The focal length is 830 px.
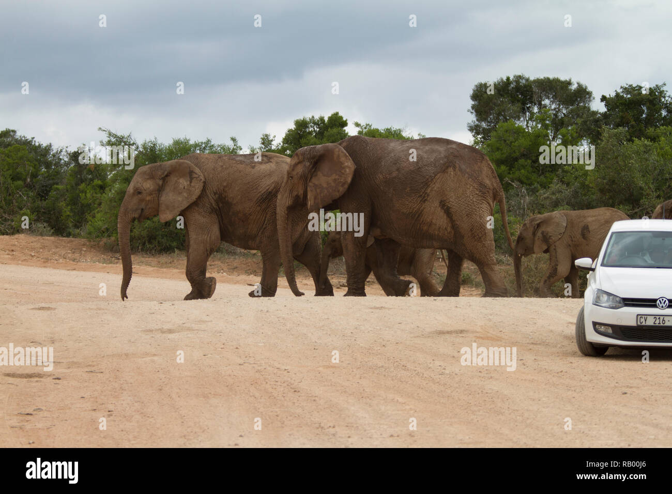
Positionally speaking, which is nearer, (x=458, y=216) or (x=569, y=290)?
(x=458, y=216)

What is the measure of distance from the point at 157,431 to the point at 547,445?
2.54m

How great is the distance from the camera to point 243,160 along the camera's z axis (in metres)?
15.2

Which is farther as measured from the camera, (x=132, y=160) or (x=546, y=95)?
(x=546, y=95)

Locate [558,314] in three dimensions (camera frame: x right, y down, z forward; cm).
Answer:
(303, 92, 1127)

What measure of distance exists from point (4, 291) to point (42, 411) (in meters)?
11.4

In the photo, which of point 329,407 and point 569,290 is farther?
point 569,290

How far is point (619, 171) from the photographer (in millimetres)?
22641

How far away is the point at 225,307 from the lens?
11.4 m

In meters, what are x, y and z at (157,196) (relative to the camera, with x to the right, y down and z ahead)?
(-3.20, -0.91, 14.85)

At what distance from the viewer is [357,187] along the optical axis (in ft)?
46.4

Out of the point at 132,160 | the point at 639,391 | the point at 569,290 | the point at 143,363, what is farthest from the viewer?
the point at 132,160

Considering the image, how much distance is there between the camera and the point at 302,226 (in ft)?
49.5

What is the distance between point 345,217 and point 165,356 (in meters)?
6.11

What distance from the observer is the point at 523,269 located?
73.8 ft

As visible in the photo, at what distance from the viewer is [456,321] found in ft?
34.2

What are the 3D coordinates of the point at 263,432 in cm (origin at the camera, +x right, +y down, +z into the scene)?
(-48, 123, 552)

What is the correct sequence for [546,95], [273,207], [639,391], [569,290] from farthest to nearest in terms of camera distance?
[546,95] → [569,290] → [273,207] → [639,391]

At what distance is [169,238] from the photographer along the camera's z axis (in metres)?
26.8

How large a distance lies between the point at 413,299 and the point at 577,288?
8541mm

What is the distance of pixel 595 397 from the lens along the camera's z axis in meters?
6.55

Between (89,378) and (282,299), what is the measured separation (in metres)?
4.68

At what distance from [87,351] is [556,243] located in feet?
40.7
